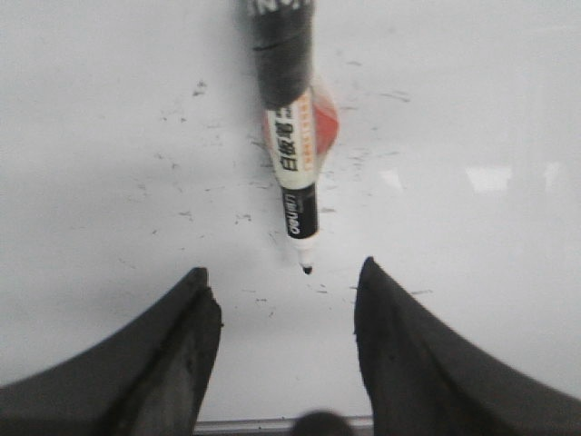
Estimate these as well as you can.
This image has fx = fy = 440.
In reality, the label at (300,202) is 1.3 centimeters wide.
